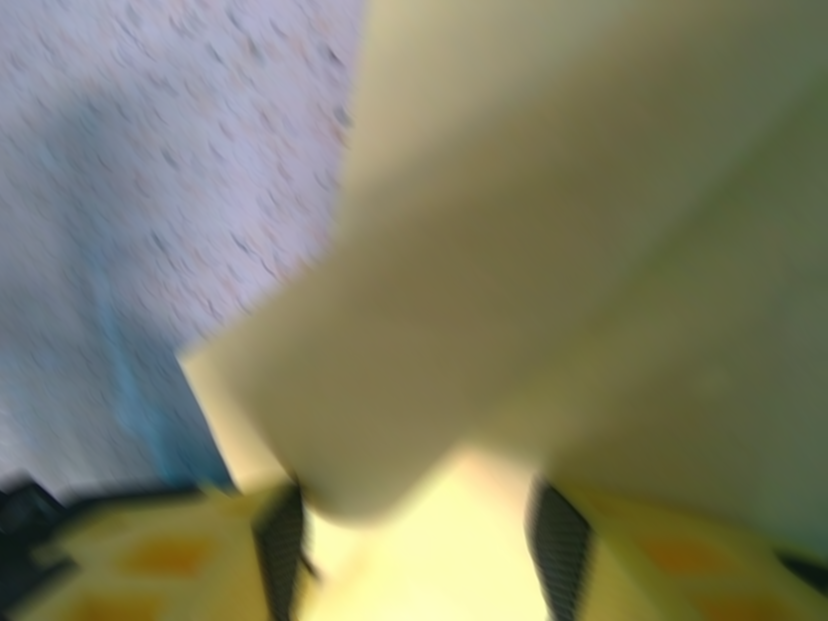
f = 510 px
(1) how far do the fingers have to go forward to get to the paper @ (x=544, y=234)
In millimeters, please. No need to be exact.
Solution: 7 mm.
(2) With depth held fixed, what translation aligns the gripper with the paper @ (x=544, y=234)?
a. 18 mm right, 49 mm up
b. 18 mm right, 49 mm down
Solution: a
